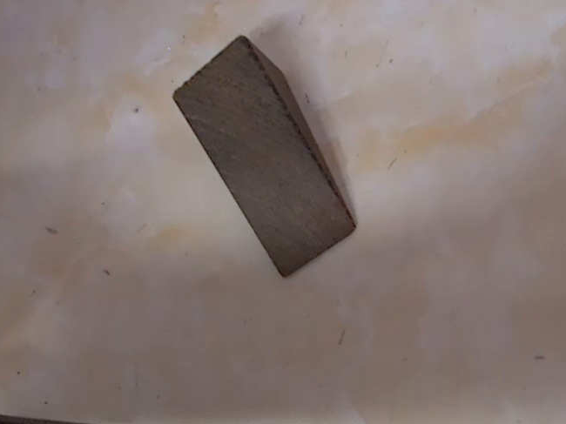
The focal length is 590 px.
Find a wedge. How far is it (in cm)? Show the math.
Pixel: (265, 152)
Opposite edges: (223, 180), (310, 128)
Size in the image = sqrt((310 - 223)^2 + (180 - 128)^2) = 101 px
True size ≈ 3.2 cm
Distance = focal length * true size / size in the image = 590 * 3.2 / 101 = 18.7 cm
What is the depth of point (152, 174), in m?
0.217
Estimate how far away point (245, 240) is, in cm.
19.9
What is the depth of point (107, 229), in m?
0.224
